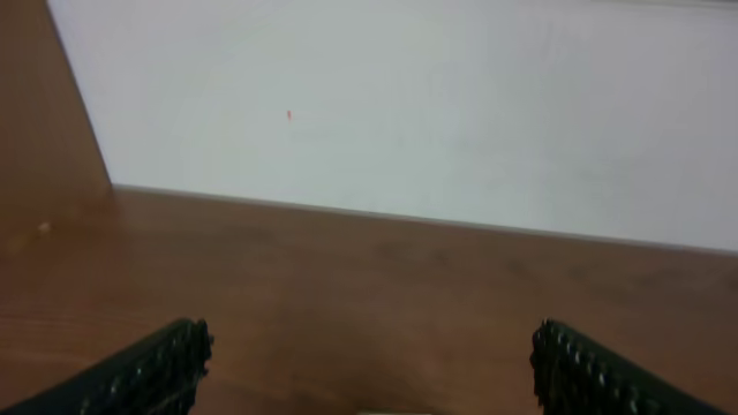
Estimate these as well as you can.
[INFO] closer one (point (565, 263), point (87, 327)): point (87, 327)
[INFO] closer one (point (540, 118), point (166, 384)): point (166, 384)
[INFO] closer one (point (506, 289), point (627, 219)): point (506, 289)
